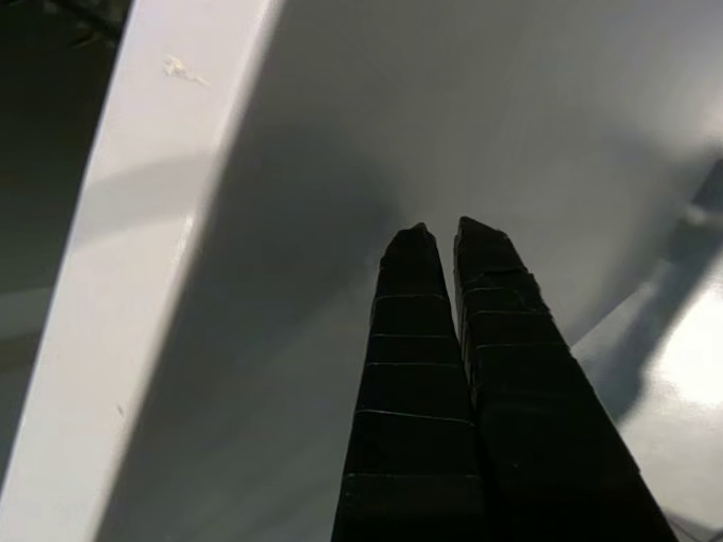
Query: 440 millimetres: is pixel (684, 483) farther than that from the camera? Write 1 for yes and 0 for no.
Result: 1
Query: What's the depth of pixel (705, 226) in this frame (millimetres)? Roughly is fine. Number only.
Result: 679
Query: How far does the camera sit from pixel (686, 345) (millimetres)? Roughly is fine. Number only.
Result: 709
